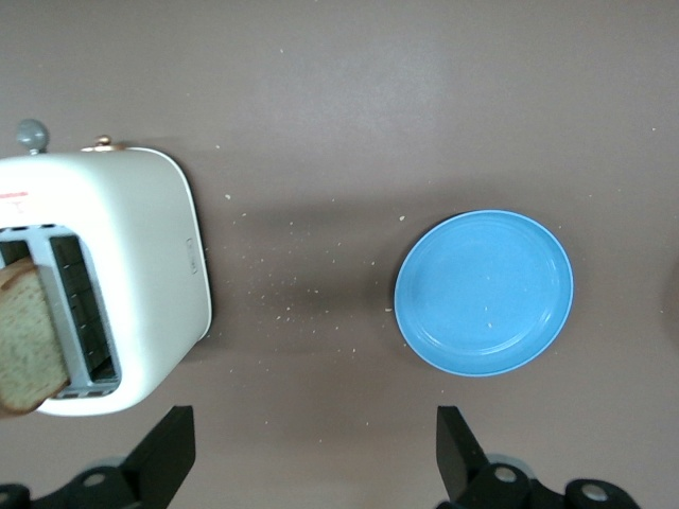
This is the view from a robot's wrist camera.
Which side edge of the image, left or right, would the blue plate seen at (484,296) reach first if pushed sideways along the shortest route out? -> Right.
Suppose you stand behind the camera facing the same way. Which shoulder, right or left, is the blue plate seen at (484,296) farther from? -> Left.
